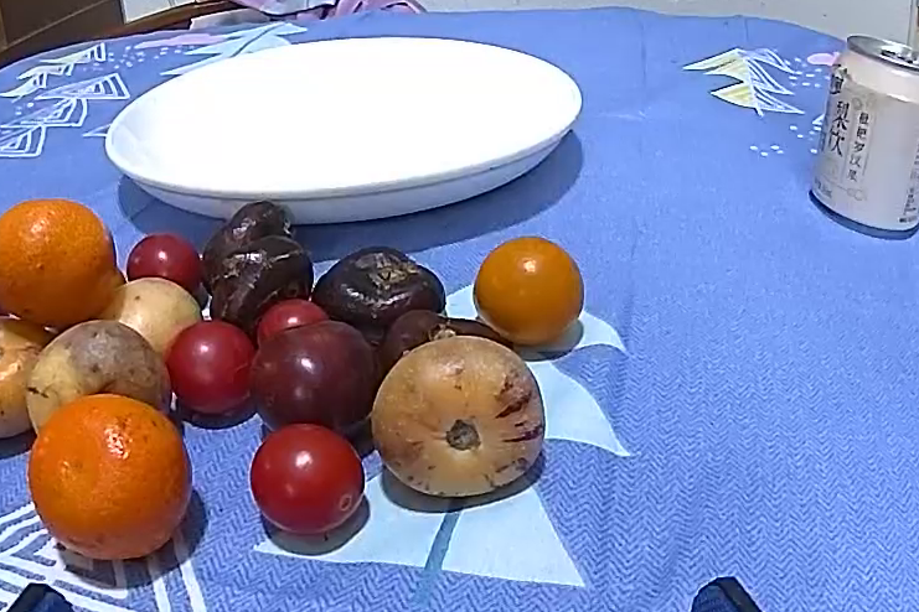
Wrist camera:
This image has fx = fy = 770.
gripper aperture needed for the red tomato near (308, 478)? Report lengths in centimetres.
3.1 centimetres

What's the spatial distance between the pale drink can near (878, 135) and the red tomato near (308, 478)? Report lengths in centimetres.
30.9 centimetres

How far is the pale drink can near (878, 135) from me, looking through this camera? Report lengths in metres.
0.298 metres

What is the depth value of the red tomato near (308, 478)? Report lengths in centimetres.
19.8 centimetres

